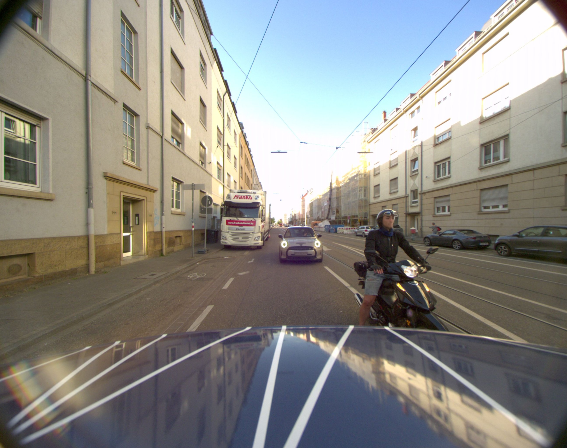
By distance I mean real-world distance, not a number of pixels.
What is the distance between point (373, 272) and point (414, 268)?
69cm

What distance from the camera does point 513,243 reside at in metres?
9.16

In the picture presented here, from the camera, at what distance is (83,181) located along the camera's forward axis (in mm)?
5442

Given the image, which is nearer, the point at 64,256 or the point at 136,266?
the point at 64,256

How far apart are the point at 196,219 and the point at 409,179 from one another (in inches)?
868

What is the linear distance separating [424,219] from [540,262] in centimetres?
1153

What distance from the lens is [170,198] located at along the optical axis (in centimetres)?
992

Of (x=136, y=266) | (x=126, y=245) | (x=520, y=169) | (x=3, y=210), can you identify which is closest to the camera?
(x=3, y=210)

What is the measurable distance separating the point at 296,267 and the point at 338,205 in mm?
36697

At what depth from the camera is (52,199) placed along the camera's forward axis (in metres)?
4.69

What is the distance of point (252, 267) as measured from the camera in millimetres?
7736

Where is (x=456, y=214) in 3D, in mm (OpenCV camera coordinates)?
(14002, -919, 16203)

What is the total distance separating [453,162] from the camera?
649 inches

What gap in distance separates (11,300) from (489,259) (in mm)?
16269

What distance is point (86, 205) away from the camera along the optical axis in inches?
213

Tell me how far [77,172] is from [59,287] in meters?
2.94

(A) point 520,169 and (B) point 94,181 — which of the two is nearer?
(B) point 94,181

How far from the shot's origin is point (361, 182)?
32.4 m

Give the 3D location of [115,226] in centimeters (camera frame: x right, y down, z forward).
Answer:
(-552, 1, 648)

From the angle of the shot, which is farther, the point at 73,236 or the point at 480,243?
the point at 480,243

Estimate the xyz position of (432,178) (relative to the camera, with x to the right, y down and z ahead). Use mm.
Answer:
(13905, -4500, 18735)

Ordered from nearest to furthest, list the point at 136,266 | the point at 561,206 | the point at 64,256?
the point at 64,256
the point at 136,266
the point at 561,206

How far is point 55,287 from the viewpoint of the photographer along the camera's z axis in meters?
4.72
